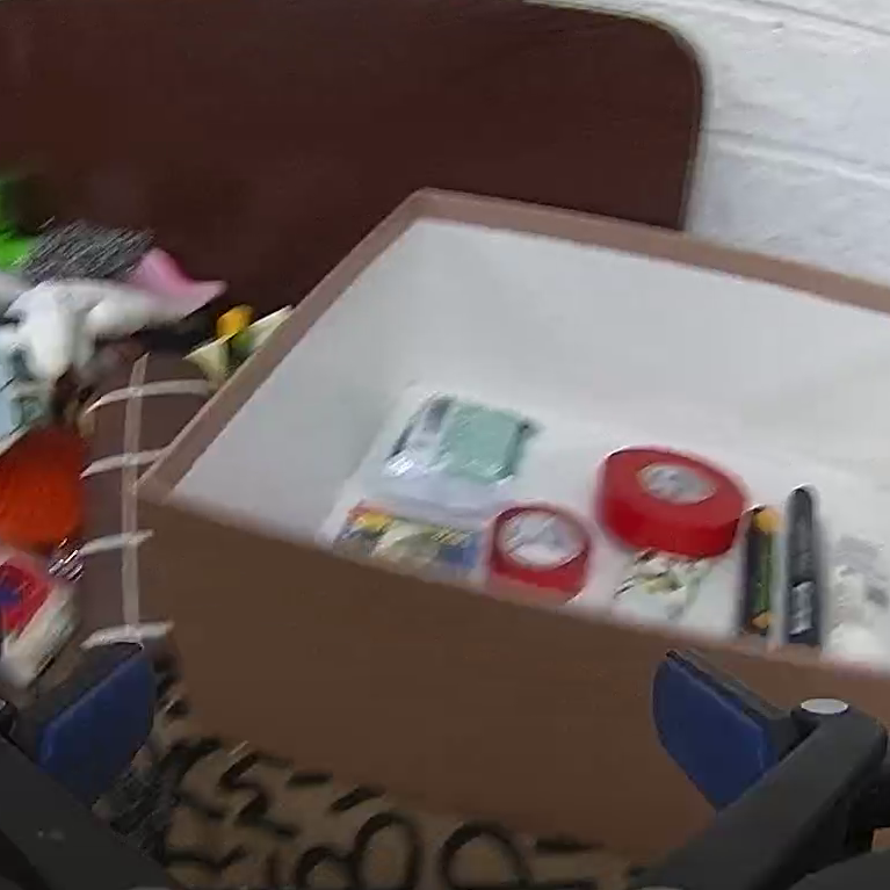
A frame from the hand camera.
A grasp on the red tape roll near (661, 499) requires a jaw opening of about 0.070 m.
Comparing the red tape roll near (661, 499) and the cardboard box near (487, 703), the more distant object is the red tape roll.
